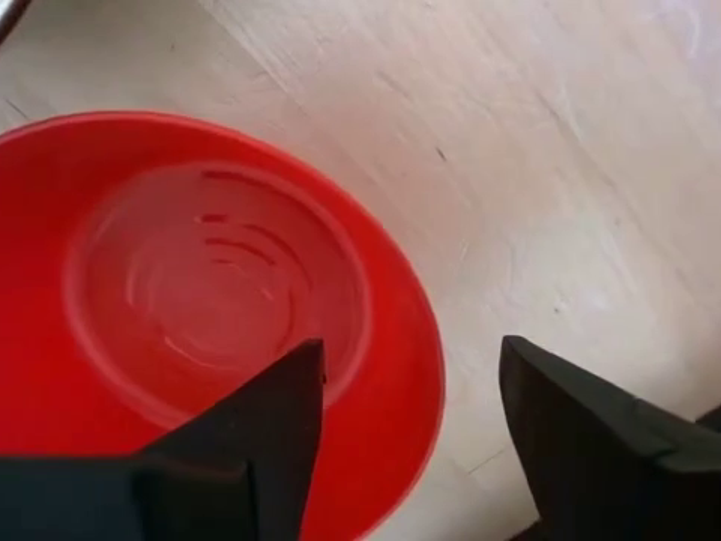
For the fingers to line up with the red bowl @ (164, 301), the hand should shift 7.0 centimetres left.
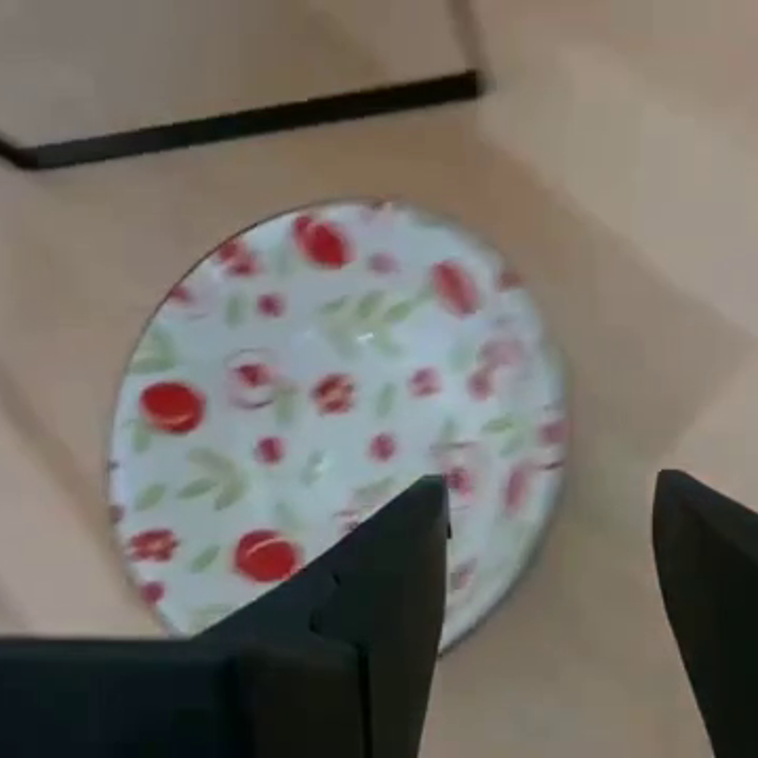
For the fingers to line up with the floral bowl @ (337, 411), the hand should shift 5.4 centimetres left.
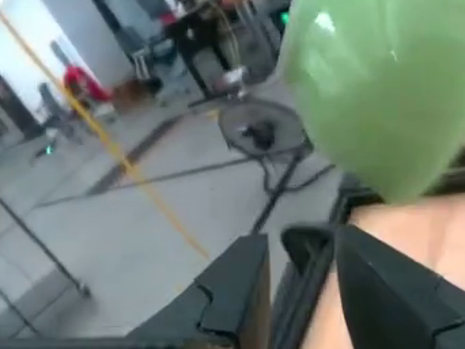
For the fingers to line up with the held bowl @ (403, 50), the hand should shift 3.3 centimetres right.
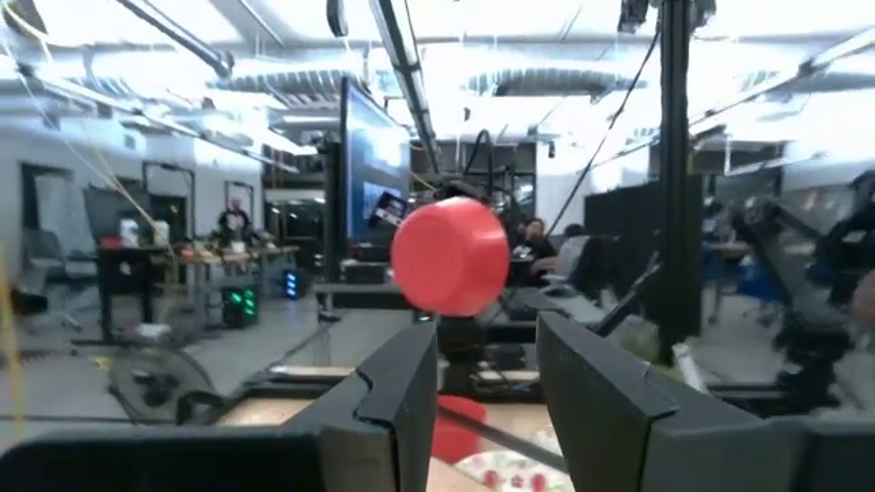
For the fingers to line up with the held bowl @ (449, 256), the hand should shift 0.3 centimetres left.
